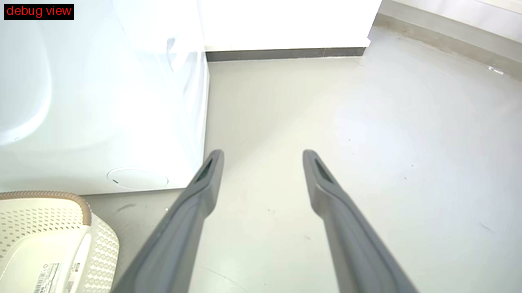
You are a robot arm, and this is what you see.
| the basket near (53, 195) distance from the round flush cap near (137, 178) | 5.2 inches |
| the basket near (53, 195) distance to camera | 12.9 inches |
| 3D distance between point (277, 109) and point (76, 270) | 24.0 inches |
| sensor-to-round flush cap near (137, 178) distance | 16.4 inches |
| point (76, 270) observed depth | 10.8 inches |
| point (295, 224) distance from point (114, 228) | 16.2 inches |
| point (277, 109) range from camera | 27.3 inches |
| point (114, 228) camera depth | 17.5 inches |
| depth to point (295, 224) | 18.2 inches |
